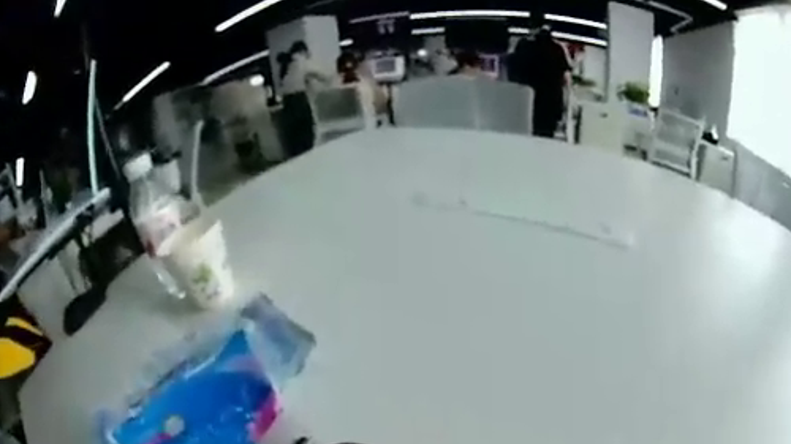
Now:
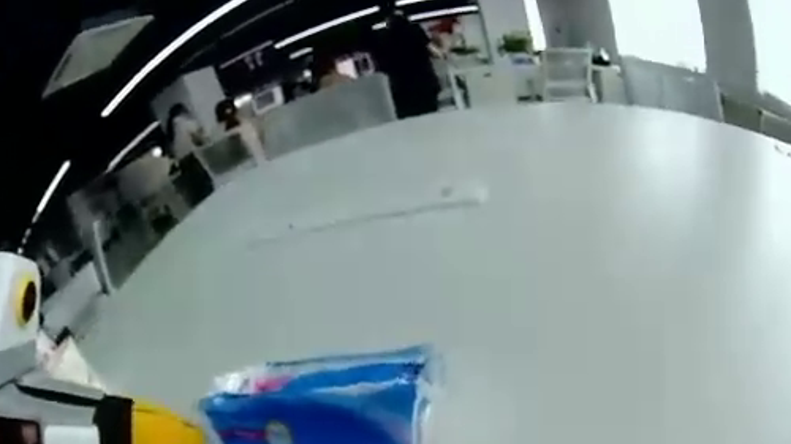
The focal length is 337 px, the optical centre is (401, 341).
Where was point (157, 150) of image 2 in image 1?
[258, 79]
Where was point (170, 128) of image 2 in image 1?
[283, 62]
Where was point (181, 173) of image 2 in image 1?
[283, 107]
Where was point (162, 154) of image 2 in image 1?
[263, 83]
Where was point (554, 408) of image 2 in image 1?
[685, 408]
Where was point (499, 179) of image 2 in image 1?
[643, 233]
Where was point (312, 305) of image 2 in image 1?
[511, 279]
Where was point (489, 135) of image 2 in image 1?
[628, 187]
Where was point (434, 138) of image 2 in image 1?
[580, 170]
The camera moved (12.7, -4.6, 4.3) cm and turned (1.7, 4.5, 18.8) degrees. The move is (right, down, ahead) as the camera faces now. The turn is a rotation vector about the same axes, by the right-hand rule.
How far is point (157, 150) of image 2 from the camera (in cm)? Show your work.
In image 1: (258, 79)
Lens distortion: too large to triangulate
Depth by eye ≈ 277.4 cm
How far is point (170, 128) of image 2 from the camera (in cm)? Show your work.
In image 1: (283, 62)
Lens distortion: too large to triangulate
Depth by eye ≈ 228.3 cm
